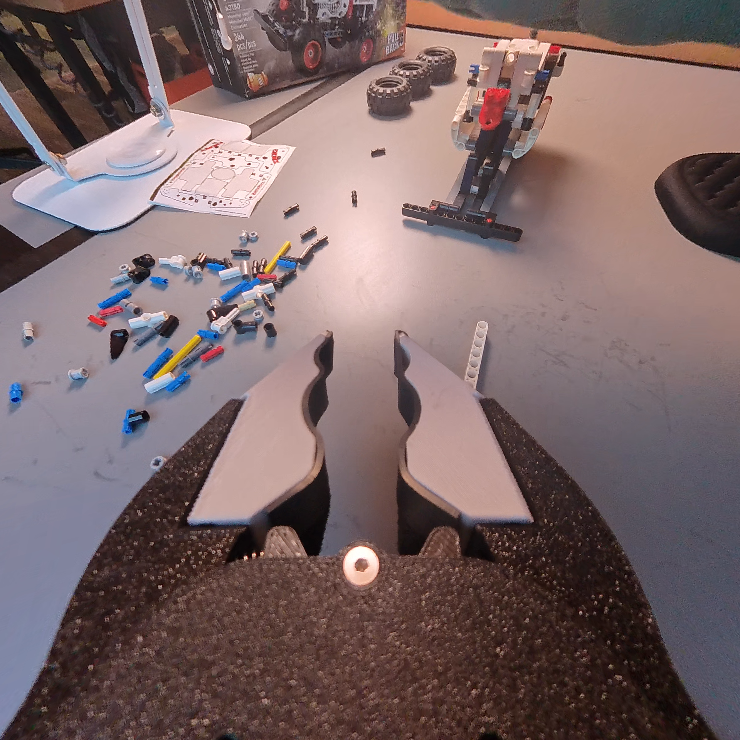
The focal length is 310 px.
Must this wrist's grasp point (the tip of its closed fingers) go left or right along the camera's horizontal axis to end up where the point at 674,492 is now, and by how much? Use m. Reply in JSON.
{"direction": "right", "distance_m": 0.157}

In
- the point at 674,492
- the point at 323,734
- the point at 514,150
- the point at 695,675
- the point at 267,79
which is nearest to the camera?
the point at 323,734

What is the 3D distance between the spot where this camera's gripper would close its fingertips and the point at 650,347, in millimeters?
192

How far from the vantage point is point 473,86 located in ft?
0.794

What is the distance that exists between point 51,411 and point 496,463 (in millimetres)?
264

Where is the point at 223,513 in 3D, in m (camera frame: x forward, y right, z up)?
(0.064, -0.030, -0.030)

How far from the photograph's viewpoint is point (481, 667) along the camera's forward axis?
0.042 meters

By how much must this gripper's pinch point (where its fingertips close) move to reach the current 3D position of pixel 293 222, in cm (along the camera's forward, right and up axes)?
(13.6, -7.1, 12.2)

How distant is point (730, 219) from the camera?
0.237m

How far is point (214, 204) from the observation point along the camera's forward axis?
0.302 meters

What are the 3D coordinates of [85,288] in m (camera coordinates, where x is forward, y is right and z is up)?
(0.254, -0.232, 0.067)

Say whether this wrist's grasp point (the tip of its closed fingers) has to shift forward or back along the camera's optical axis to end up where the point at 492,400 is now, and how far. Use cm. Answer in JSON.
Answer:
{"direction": "back", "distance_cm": 5.7}

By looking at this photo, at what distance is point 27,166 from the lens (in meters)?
1.520

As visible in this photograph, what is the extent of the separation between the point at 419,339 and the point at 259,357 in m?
0.111

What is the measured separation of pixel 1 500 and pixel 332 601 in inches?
9.26

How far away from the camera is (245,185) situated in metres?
0.317

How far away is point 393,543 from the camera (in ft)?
0.505

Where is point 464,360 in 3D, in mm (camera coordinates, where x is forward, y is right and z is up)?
(207, 63, 7)

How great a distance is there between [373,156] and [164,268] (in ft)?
0.804

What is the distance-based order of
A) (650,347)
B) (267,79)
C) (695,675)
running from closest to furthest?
(695,675) < (650,347) < (267,79)

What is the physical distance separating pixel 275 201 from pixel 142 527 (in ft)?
1.046

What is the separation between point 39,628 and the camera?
141 mm

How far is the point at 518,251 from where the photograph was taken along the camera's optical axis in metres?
0.256

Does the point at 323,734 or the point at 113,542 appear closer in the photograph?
the point at 323,734

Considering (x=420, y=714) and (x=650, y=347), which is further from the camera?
(x=650, y=347)

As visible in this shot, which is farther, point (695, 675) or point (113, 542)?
point (695, 675)

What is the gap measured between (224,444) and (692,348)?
0.278 meters
